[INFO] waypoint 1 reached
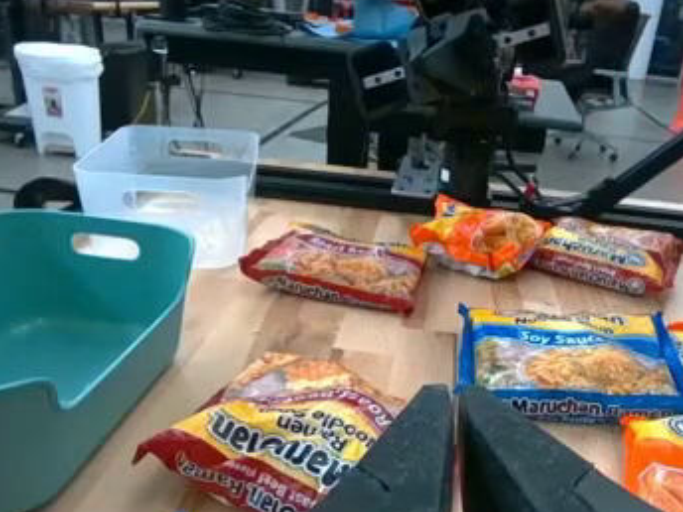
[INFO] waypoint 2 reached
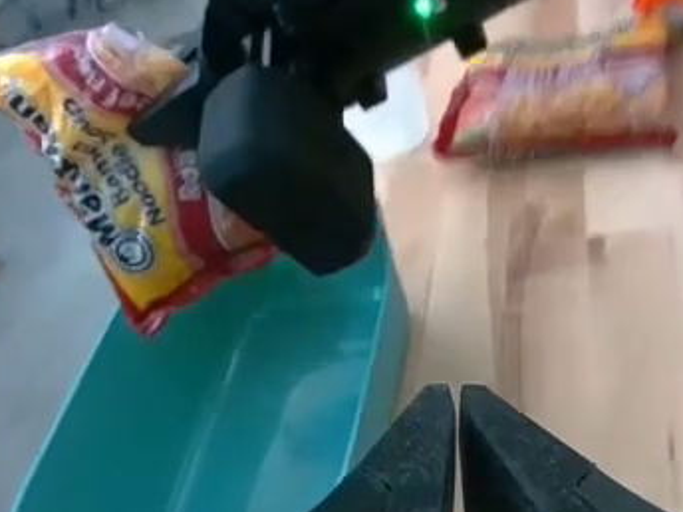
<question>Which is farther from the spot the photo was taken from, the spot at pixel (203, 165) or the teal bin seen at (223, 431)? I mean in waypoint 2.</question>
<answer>The teal bin seen at (223, 431)</answer>
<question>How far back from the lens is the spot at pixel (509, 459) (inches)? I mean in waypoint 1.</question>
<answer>2.9in</answer>
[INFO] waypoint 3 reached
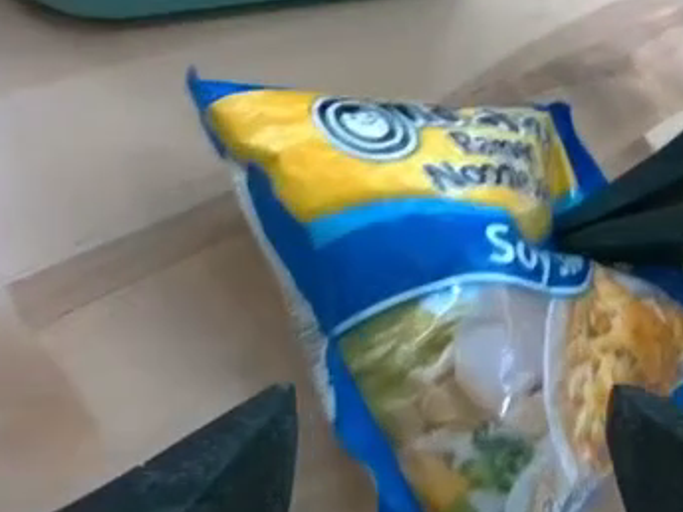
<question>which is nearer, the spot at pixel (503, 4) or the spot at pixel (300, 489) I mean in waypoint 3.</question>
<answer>The spot at pixel (300, 489)</answer>
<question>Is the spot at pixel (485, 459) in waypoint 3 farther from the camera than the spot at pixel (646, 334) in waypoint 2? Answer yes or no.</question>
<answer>No</answer>
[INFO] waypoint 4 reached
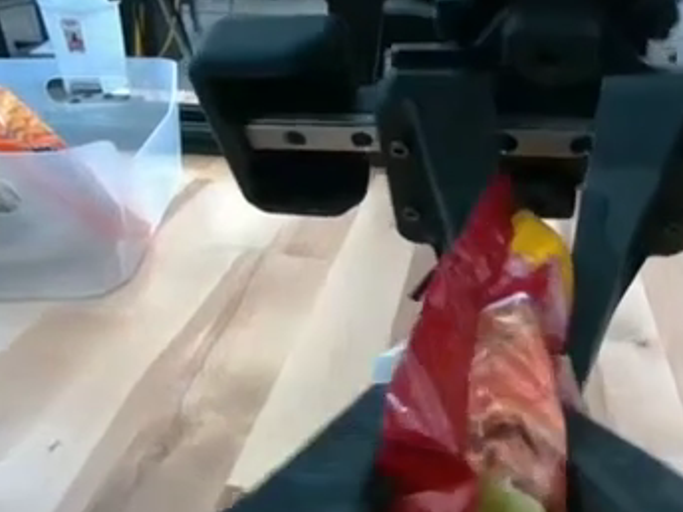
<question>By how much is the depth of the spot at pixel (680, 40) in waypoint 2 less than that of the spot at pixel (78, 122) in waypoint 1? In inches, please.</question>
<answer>139.3in</answer>
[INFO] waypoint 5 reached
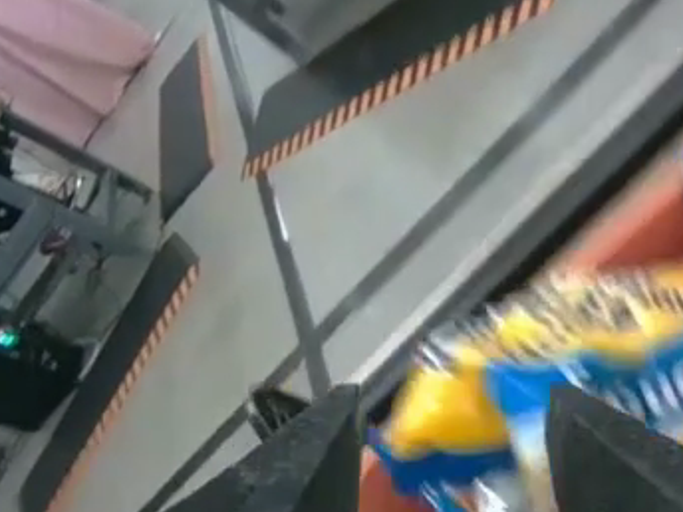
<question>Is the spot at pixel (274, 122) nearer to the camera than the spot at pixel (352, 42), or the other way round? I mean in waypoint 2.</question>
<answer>The spot at pixel (274, 122)</answer>
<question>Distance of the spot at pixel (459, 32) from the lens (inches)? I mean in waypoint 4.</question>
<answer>6.9in</answer>
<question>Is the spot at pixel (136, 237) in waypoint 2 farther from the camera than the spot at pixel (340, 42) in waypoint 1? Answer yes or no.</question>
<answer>No</answer>
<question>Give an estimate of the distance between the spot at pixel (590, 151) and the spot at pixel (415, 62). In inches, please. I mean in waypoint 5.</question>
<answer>75.2in</answer>
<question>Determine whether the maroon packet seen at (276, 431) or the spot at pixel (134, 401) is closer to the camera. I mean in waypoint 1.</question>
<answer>The maroon packet seen at (276, 431)</answer>
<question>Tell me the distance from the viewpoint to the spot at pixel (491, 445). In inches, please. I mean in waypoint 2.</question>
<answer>3.1in</answer>
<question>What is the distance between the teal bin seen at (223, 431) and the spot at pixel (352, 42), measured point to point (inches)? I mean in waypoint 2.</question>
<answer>9.1in</answer>
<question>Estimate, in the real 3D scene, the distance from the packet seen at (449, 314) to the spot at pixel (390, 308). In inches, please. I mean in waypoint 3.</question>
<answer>0.5in</answer>
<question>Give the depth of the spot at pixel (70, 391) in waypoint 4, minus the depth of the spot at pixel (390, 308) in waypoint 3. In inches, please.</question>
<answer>6.0in</answer>
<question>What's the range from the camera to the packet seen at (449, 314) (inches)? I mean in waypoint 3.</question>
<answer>5.2in</answer>
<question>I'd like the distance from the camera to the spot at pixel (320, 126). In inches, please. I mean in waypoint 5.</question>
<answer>95.4in</answer>
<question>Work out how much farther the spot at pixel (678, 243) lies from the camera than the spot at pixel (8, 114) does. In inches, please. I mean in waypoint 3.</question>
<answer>1.0in</answer>
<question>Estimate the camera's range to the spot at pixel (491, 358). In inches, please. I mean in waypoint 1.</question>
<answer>15.9in</answer>
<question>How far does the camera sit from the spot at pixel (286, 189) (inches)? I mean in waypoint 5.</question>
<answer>95.1in</answer>
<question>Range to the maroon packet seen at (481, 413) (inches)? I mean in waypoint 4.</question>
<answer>3.3in</answer>
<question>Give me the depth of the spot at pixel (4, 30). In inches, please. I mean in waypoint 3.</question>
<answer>6.6in</answer>
